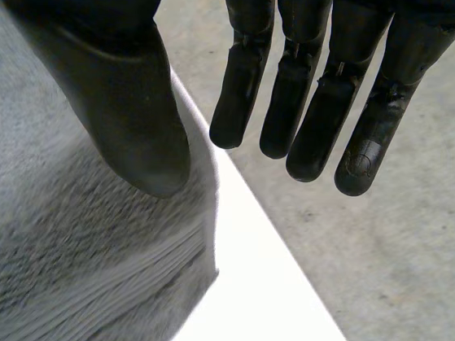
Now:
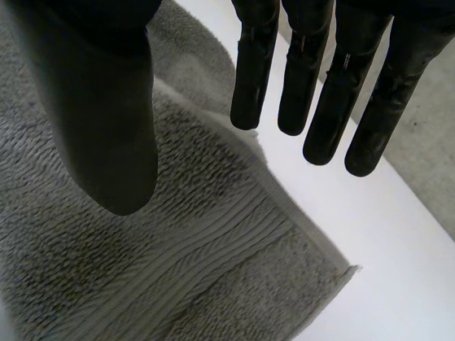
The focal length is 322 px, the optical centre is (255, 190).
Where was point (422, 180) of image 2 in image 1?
[312, 264]
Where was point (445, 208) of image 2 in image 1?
[330, 292]
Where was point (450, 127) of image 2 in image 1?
[336, 221]
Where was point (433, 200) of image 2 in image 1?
[321, 284]
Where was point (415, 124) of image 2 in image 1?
[309, 214]
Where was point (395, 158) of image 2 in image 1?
[292, 242]
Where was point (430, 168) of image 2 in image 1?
[319, 254]
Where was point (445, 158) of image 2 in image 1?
[332, 247]
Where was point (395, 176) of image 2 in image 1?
[289, 259]
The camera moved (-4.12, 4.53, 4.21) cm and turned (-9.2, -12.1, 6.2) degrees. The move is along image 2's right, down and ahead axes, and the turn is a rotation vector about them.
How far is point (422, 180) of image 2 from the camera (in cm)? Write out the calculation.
Same point in image 1: (312, 264)
Lens distortion: small
Corrected for the turn = (312, 264) rotated by (9.2, 12.1, -6.2) degrees = (389, 203)
Parallax in x = 389 - 422 = -33 px
Pixels from centre = 389 - 255 = 134 px
Depth = (focal length * move right - pixels from centre * move ahead) / parallax = (322 * (-4.12) - 134 * 4.21) / (-33) = (-1326.64 - 564.14) / (-33) = -1890.78 / (-33) = 57.3 cm
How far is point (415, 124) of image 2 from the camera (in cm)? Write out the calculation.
Same point in image 1: (309, 214)
Lens distortion: small
Corrected for the turn = (309, 214) rotated by (9.2, 12.1, -6.2) degrees = (382, 152)
Parallax in x = 382 - 415 = -33 px
Pixels from centre = 382 - 255 = 127 px
Depth = (focal length * move right - pixels from centre * move ahead) / parallax = (322 * (-4.12) - 127 * 4.21) / (-33) = (-1326.64 - 534.67) / (-33) = -1861.31 / (-33) = 56.4 cm
